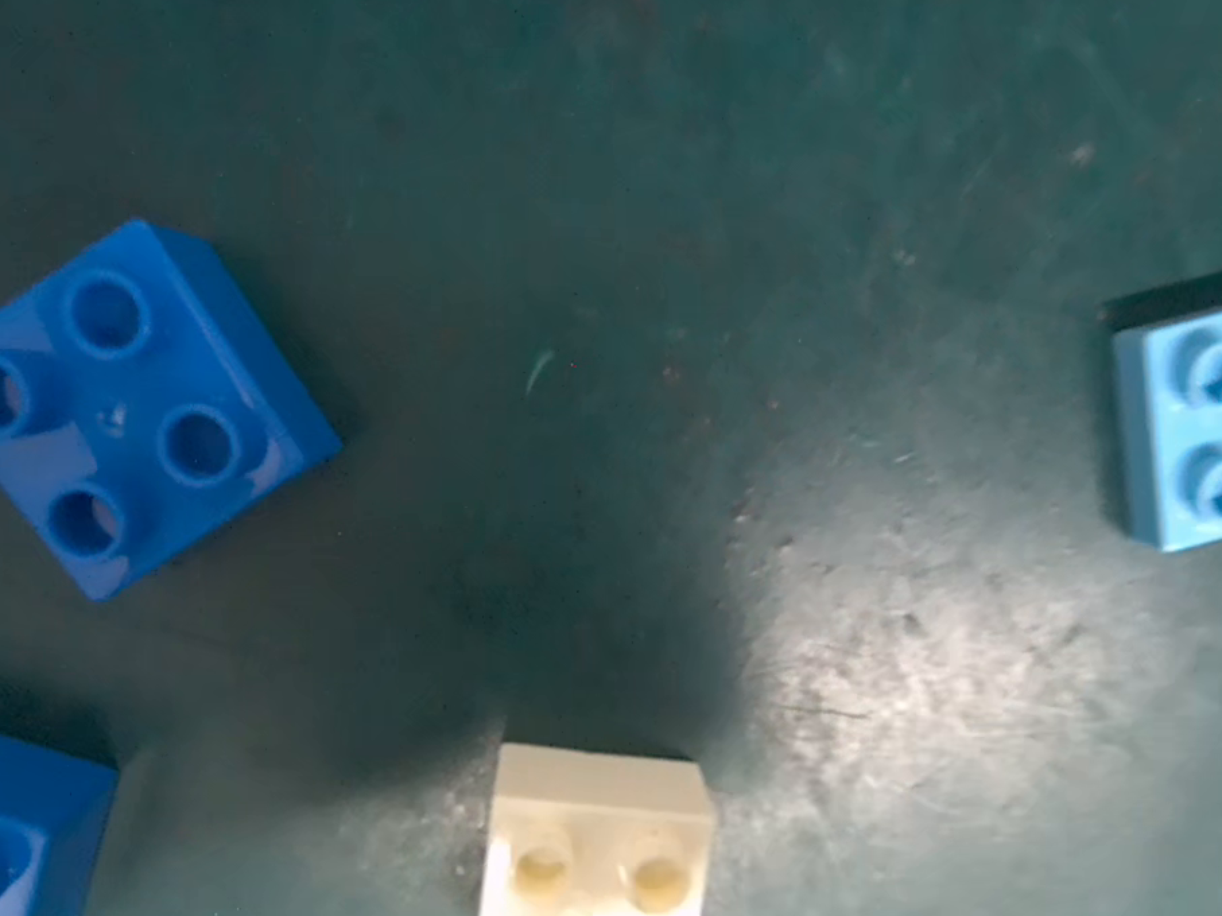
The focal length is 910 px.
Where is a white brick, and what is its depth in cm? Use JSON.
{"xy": [590, 891], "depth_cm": 12.7}
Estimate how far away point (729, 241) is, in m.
0.127
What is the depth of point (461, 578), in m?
0.132
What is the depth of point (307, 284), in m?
0.122
